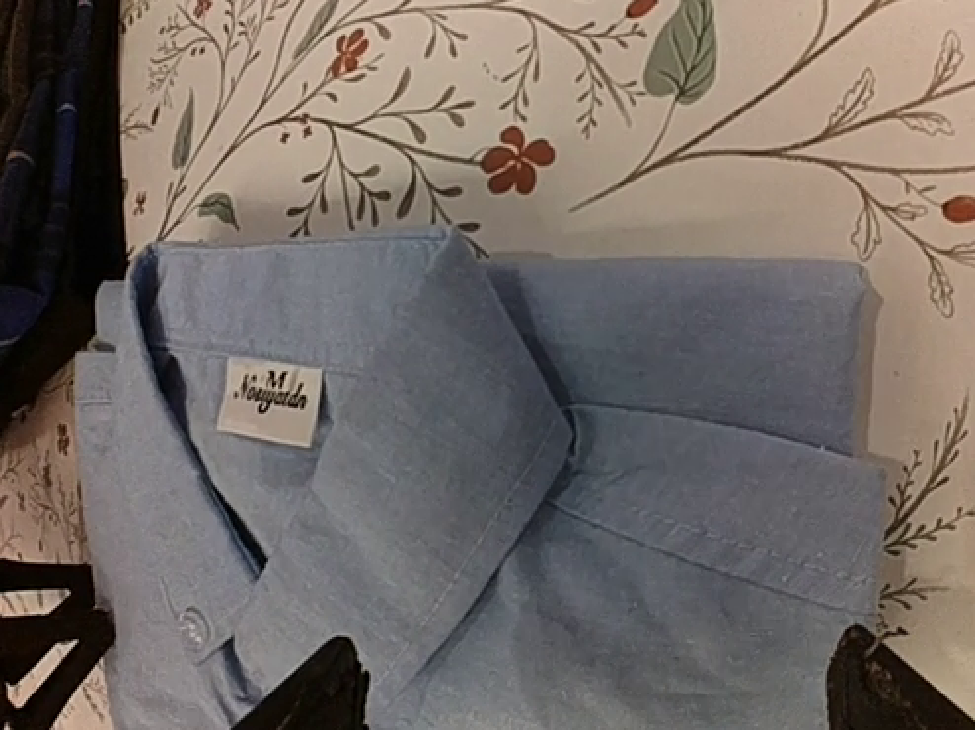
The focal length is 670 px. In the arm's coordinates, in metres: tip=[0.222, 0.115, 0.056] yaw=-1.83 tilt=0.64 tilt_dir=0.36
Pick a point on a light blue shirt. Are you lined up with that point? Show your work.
Light blue shirt: at (581, 513)
Where the gripper would land if lowered vertically: (650, 618)
Offset right in the image ~ -0.015 m
Offset up in the image ~ 0.019 m
Image right, in the arm's axes = (cos(yaw), sin(yaw)) = (cos(-1.83), sin(-1.83)) = (-0.256, -0.967)
Image up, in the arm's axes = (-sin(yaw), cos(yaw)) = (0.967, -0.256)
Move = offset right * image right + offset up * image up = -0.015 * (-0.256, -0.967) + 0.019 * (0.967, -0.256) = (0.022, 0.010) m
Goal = tip + move = (0.222, 0.115) + (0.022, 0.010) = (0.244, 0.125) m
Length of the move = sqrt(0.022**2 + 0.010**2) = 0.024 m
Lined up (within 0.02 m)? 0.024 >= 0.02, so no
